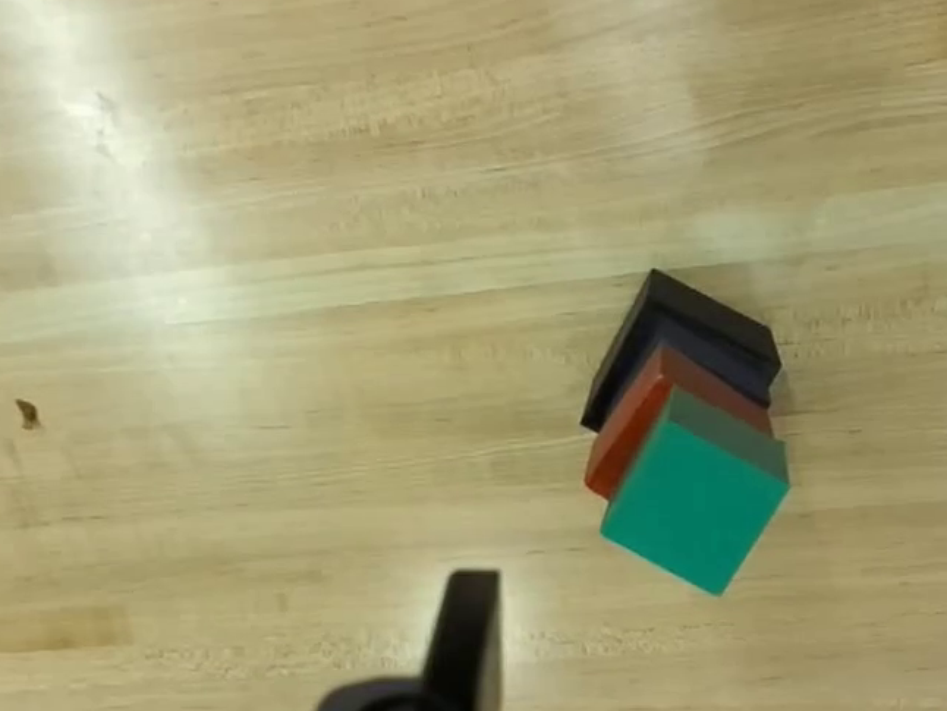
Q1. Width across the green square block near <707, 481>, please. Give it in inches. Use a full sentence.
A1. To grasp the green square block near <707, 481>, the gripper must open about 2 inches.

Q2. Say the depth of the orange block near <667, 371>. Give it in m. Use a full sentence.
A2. The range from the camera to the orange block near <667, 371> is 0.40 metres.

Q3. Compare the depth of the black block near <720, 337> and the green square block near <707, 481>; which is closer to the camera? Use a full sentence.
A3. Between the black block near <720, 337> and the green square block near <707, 481>, the one closer to the camera is the green square block.

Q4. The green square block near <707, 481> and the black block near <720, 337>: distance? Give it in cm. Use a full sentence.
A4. The vector from the green square block near <707, 481> to the black block near <720, 337> has a length of 11 centimetres.

